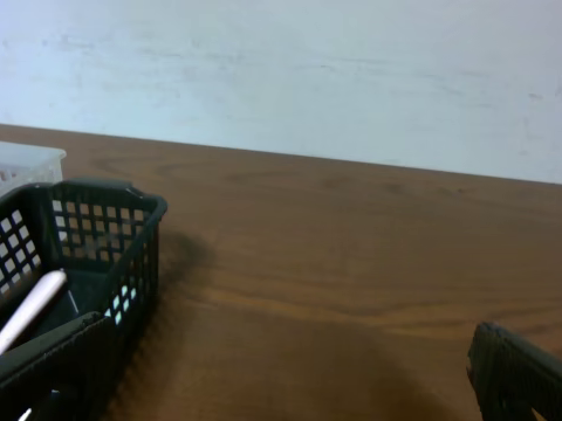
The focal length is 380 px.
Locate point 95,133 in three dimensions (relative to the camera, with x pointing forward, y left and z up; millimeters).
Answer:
(633, 307, 127)

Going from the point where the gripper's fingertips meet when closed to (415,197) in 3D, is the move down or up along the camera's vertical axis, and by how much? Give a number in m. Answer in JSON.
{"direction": "up", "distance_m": 0.053}

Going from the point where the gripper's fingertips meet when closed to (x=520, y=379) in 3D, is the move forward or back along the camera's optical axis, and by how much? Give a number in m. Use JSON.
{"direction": "back", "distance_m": 0.022}

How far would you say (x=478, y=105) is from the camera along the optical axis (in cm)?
52.6

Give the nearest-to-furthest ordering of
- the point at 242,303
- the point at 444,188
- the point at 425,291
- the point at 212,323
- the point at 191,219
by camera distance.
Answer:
the point at 212,323 → the point at 242,303 → the point at 425,291 → the point at 191,219 → the point at 444,188

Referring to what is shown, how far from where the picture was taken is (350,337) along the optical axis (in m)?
0.307

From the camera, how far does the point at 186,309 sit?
0.323m

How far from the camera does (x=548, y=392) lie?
65mm

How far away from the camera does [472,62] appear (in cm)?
49.7

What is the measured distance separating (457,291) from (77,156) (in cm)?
53.9

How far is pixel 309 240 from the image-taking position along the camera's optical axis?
41.7cm

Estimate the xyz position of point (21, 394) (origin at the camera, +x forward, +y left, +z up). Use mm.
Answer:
(68, 46, -33)

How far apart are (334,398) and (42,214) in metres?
0.277

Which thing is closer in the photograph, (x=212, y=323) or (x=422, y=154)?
(x=212, y=323)

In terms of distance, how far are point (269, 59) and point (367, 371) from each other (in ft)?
1.369

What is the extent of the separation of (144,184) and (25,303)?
230 millimetres

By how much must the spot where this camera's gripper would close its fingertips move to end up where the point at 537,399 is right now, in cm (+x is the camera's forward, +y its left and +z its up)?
(-2.7, -4.5, 0.0)

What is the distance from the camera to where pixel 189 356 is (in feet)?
0.933

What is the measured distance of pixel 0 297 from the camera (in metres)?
0.299

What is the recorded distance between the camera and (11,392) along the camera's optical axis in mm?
66

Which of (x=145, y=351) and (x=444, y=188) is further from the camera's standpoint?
(x=444, y=188)

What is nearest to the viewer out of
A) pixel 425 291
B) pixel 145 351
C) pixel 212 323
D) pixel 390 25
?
pixel 145 351

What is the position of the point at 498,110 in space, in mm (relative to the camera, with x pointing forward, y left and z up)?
(525, -307, 141)

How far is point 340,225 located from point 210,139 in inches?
10.72

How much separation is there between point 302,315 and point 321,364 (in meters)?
0.049

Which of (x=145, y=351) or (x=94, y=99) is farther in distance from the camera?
(x=94, y=99)

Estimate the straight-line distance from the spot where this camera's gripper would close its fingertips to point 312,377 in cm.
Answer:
19.9
